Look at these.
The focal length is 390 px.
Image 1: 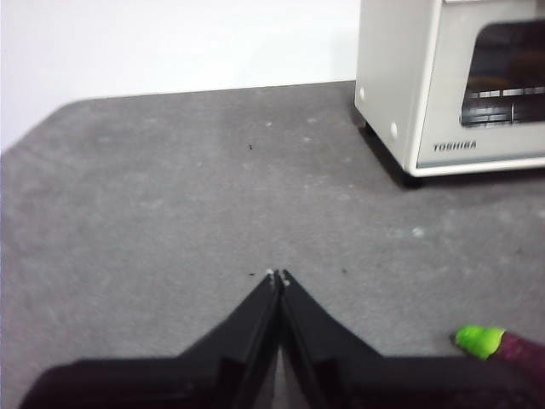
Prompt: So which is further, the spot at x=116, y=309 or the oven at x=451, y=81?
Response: the oven at x=451, y=81

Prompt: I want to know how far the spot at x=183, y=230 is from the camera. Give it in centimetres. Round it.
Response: ~37 cm

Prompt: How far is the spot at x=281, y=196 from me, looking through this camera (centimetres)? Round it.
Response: ~41 cm

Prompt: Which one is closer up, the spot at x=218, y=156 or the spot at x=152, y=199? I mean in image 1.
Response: the spot at x=152, y=199

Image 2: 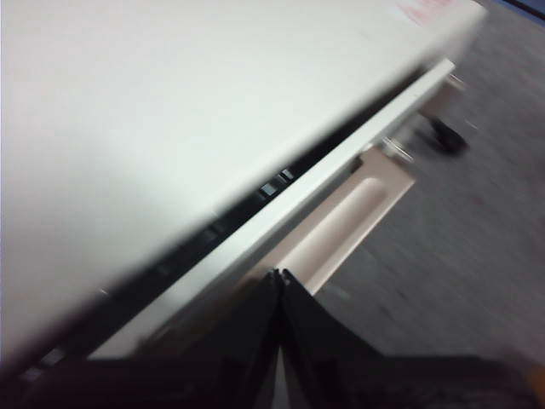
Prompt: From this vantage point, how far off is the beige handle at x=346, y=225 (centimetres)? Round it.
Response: ~16 cm

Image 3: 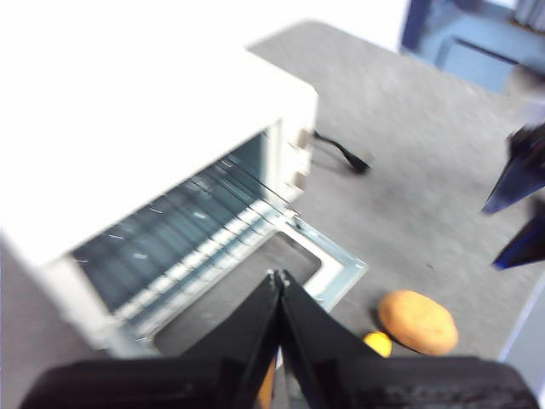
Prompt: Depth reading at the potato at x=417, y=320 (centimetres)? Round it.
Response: ~45 cm

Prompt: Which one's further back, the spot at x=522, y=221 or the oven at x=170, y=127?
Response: the spot at x=522, y=221

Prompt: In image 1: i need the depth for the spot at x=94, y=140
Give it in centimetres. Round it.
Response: ~56 cm

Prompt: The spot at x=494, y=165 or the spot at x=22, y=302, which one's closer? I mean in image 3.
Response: the spot at x=22, y=302

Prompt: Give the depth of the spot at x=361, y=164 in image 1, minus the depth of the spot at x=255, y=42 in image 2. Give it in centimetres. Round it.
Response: 27 cm

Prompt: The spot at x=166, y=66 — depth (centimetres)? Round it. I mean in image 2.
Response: ~18 cm

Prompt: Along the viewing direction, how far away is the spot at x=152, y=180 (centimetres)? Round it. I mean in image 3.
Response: ~37 cm

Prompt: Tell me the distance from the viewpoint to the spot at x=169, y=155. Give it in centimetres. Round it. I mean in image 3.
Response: ~40 cm

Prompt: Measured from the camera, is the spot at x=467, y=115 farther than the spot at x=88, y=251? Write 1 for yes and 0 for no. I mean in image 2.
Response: 1

